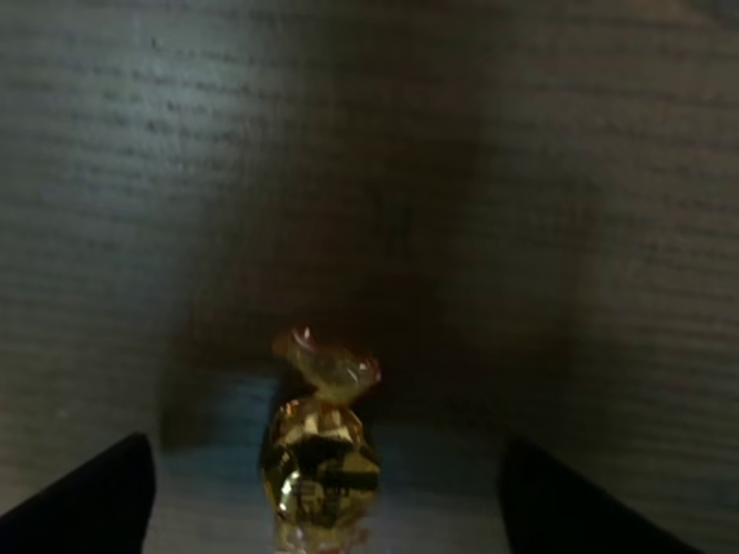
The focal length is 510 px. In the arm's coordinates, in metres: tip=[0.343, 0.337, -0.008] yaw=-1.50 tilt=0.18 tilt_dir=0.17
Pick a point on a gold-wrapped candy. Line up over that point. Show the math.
Gold-wrapped candy: pixel (321, 462)
Going straight down, the gripper lands at: (334, 436)
Error right in the image ≈ -0.002 m
Error up in the image ≈ 0.002 m
Image right, in the arm's axes = (cos(yaw), sin(yaw)) = (cos(-1.50), sin(-1.50)) = (0.071, -0.997)
Image up, in the arm's axes = (-sin(yaw), cos(yaw)) = (0.997, 0.071)
Move = error right · image right + error up · image up = -0.002 · (0.071, -0.997) + 0.002 · (0.997, 0.071) = (0.002, 0.002) m
Goal = tip + move = (0.343, 0.337) + (0.002, 0.002) = (0.345, 0.339) m
Length of the move = √(0.002² + 0.002²) = 0.003 m
Lined up to begin with (within 0.02 m)? 0.003 < 0.02, so yes
